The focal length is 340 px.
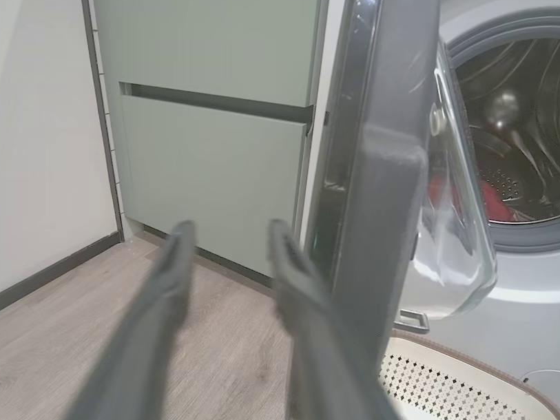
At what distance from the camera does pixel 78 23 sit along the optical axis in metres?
0.72

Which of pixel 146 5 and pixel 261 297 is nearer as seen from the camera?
pixel 146 5

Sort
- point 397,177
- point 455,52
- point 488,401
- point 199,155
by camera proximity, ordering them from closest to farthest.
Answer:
point 397,177 < point 455,52 < point 488,401 < point 199,155

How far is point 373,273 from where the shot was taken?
140 millimetres

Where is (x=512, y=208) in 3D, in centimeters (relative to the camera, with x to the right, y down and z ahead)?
(34.3, -0.4, 53.9)

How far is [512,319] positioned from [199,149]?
2.147 ft

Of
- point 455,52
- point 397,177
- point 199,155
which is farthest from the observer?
point 199,155

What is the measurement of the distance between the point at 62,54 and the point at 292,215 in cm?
65.2

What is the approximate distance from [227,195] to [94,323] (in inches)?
18.61

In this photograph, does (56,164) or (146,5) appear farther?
(56,164)

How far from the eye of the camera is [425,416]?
636 mm

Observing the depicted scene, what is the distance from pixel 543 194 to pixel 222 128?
54.3 cm

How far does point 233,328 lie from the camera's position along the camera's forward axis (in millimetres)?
829

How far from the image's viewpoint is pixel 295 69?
1.842 feet

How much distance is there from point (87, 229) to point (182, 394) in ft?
1.85

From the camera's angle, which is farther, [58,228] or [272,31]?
[58,228]

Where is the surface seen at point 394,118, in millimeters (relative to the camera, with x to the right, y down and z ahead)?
(47, -38, 145)

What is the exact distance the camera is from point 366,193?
0.14m

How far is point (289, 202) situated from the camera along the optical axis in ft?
2.30

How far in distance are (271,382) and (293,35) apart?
0.65 m

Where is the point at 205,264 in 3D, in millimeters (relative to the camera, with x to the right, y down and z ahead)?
(-225, 162, 1019)

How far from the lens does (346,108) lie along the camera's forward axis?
144mm

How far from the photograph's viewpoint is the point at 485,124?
1.662 feet
